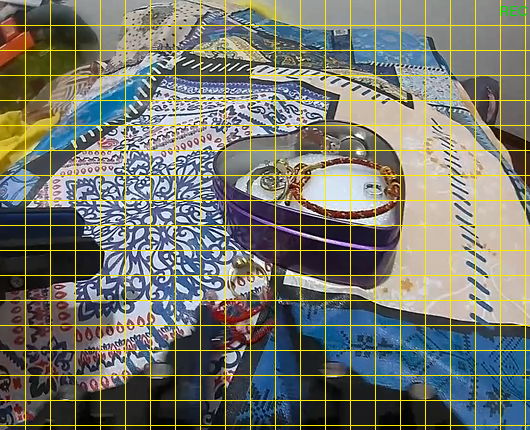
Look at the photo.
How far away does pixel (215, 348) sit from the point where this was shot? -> 10.7 cm.
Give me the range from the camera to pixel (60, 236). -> 11.1 cm.
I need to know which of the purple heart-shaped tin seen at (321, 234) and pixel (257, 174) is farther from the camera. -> Pixel (257, 174).
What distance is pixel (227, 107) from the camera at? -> 22.1 cm.
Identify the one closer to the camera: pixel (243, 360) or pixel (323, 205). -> Pixel (243, 360).
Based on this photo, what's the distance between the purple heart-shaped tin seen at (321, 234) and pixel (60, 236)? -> 11.6 cm.
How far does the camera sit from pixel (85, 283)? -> 11.6 cm.
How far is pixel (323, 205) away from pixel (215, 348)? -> 7.9 cm.
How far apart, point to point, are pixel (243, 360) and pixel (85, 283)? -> 8.1 cm.
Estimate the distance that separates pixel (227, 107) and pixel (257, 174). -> 9.6 cm.
